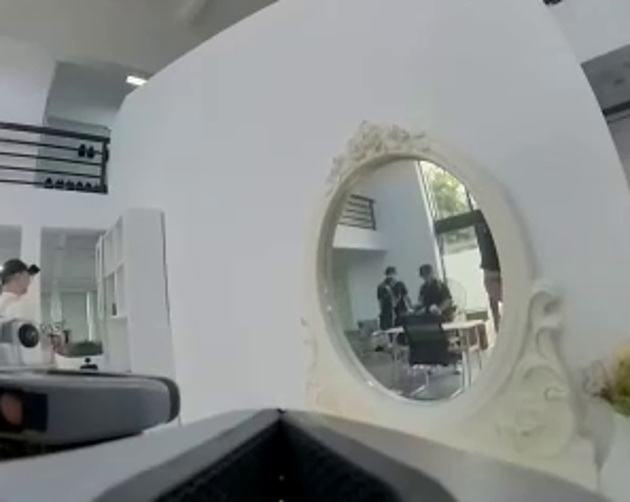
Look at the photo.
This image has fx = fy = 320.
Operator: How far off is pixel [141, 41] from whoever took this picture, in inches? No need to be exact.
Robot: Roughly 159in.
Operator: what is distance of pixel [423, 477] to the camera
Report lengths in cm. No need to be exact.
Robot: 7cm from the camera.
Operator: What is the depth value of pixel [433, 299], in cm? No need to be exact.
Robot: The camera is 69cm from pixel [433, 299].
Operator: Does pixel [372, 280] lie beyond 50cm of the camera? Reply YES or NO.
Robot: YES
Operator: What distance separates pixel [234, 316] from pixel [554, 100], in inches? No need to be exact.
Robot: Somewhere around 46in.
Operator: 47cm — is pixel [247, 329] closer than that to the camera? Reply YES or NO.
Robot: NO
